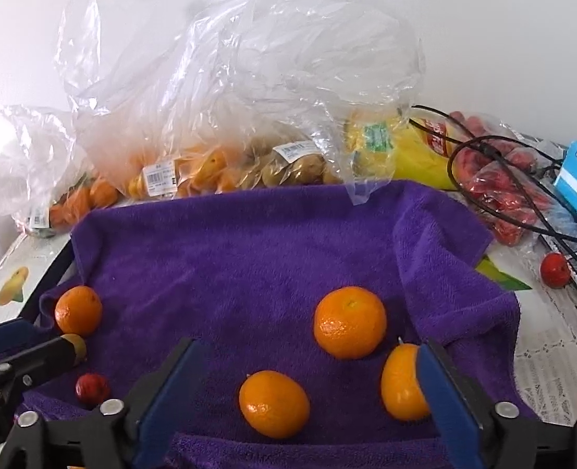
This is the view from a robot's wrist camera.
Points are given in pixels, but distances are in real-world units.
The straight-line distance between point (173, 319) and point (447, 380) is 18.8 centimetres.
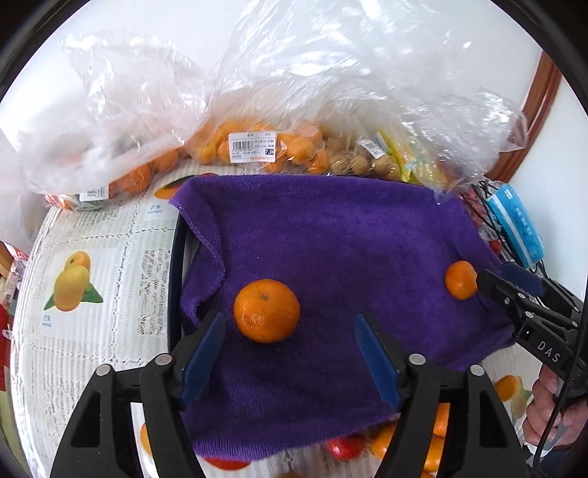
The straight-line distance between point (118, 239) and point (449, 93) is 31.4 centimetres.
